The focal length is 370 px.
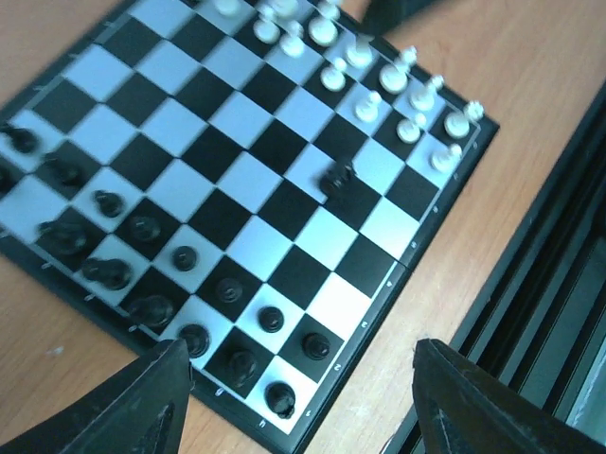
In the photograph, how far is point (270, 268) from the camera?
23.6 centimetres

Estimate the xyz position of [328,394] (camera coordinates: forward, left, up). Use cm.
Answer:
(22.6, -1.7, -10.2)

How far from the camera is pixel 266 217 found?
24.3cm

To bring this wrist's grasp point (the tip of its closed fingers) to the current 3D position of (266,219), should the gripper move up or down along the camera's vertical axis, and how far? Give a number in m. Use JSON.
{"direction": "up", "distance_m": 0.040}

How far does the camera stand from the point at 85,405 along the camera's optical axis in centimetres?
6.0

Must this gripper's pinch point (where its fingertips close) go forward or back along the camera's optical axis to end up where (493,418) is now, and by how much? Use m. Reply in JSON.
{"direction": "back", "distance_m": 0.038}

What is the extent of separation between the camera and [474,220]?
28.4 centimetres

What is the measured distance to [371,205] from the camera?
25.6 centimetres

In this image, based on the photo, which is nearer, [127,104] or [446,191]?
[127,104]

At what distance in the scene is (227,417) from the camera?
214 millimetres

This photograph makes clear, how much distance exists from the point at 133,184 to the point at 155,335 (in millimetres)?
94

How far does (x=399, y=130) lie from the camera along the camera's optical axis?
0.27 m

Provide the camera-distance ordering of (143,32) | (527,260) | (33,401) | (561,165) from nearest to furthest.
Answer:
(33,401) < (143,32) < (527,260) < (561,165)

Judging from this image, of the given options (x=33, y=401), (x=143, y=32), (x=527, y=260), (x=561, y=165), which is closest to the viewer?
(x=33, y=401)

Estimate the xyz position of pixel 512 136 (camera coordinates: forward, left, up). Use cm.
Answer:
(30.5, -17.7, 7.7)

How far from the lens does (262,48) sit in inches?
10.57

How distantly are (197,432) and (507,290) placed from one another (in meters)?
0.24

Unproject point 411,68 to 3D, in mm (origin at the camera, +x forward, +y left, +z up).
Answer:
(285, -87, 124)

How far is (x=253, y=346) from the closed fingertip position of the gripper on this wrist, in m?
0.14

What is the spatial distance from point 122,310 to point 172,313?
29mm

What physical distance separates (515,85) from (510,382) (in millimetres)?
243

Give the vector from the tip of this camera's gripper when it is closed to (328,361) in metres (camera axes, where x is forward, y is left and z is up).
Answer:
(0.134, -0.017, -0.048)

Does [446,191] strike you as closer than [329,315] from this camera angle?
No

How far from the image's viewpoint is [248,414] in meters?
0.22

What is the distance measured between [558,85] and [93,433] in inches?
15.99

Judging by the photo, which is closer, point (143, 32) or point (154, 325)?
point (154, 325)

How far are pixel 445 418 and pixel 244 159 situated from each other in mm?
203
